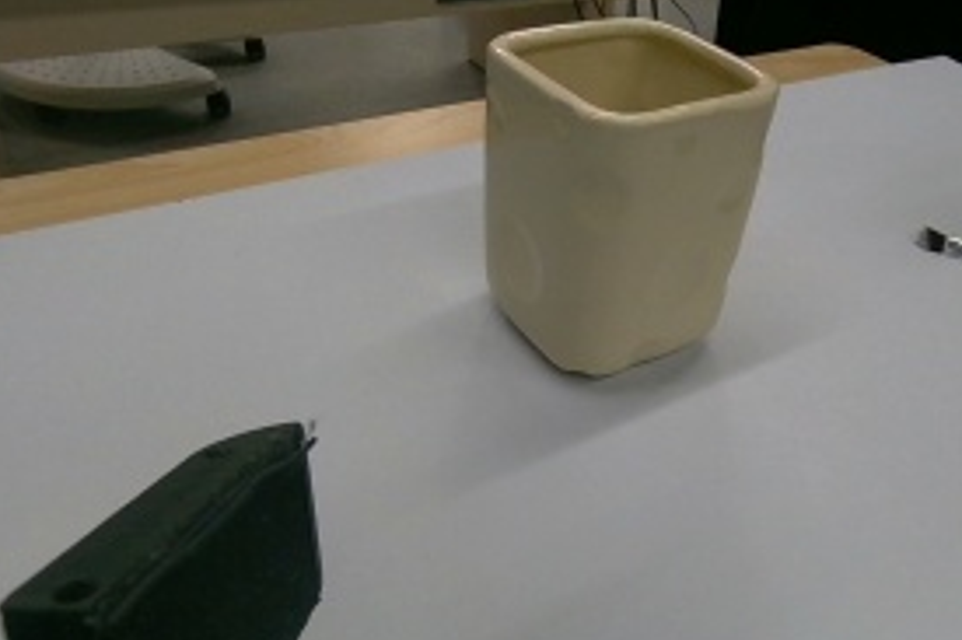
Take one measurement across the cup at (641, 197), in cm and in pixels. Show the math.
True size ≈ 9.7 cm
Edges: (488, 194), (754, 200)
Apparent size = √((754 - 488)² + (200 - 194)²) = 266 px
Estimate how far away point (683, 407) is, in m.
0.296
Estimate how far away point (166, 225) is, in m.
0.353
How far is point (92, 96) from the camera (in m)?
1.548
